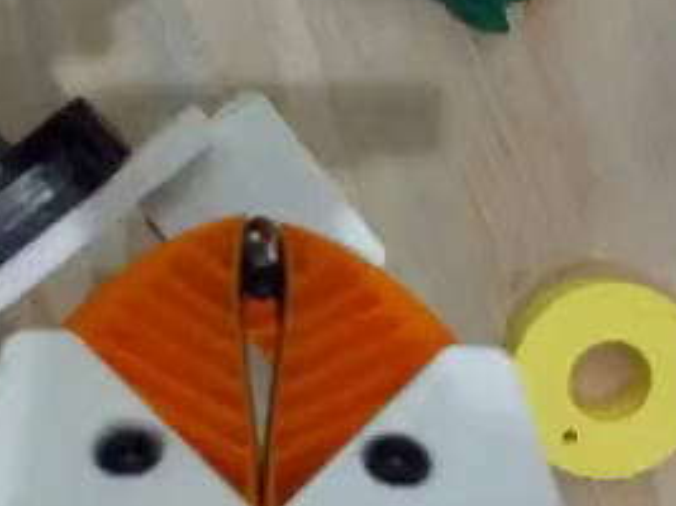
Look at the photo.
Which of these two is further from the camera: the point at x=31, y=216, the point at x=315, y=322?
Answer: the point at x=31, y=216
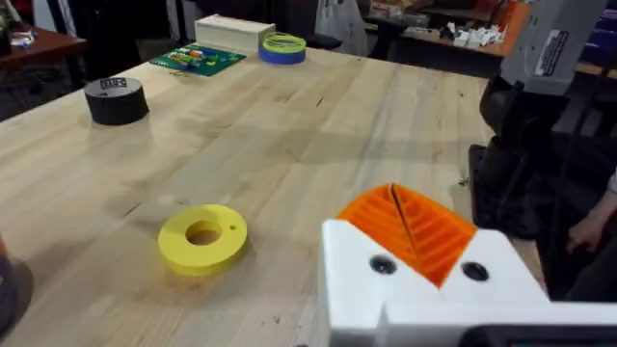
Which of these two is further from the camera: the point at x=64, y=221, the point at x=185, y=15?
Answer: the point at x=185, y=15
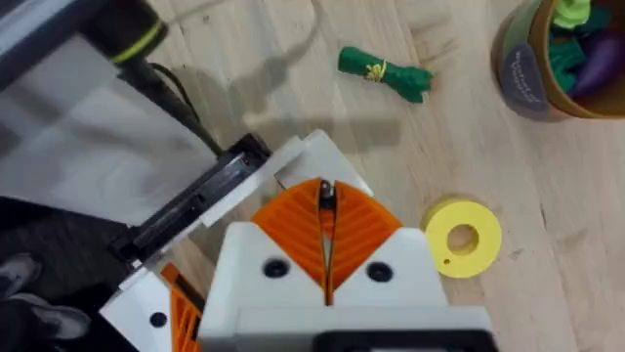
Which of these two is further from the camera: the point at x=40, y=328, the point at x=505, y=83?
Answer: the point at x=40, y=328
